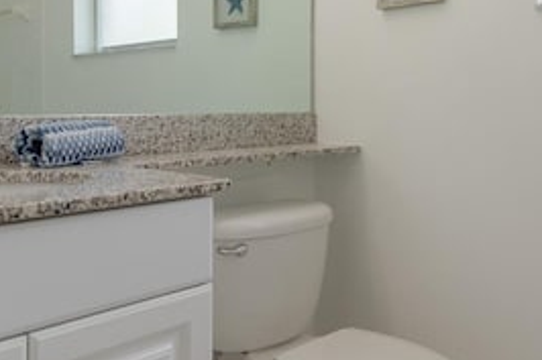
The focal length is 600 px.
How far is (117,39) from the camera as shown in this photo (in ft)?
5.59

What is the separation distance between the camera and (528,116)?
1.48m

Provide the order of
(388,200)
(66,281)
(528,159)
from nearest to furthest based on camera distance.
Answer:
(66,281) → (528,159) → (388,200)

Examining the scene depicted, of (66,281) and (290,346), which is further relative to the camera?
(290,346)

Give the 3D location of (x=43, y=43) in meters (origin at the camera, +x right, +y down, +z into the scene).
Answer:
(-0.56, -0.35, 1.55)

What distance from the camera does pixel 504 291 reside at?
160 centimetres

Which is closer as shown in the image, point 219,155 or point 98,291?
point 98,291

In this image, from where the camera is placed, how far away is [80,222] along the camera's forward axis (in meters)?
0.95

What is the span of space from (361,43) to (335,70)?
139mm

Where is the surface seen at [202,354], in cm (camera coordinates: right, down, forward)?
(-11, 30, 113)

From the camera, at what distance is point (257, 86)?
1.96 meters

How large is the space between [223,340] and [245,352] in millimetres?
78

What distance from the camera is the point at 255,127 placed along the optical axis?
1891mm

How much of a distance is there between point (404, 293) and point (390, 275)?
0.22ft

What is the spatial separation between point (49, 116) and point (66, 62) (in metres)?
0.16

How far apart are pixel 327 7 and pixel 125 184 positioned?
1124 millimetres

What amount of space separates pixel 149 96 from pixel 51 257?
2.84 feet

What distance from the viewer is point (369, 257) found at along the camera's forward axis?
1892mm

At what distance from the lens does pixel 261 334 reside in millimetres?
1600

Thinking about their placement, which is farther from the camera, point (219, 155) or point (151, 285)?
point (219, 155)

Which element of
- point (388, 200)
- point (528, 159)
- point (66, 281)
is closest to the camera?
point (66, 281)

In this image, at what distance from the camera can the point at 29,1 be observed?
5.01 feet

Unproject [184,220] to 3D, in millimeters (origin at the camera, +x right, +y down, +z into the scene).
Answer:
(-143, 64, 1079)
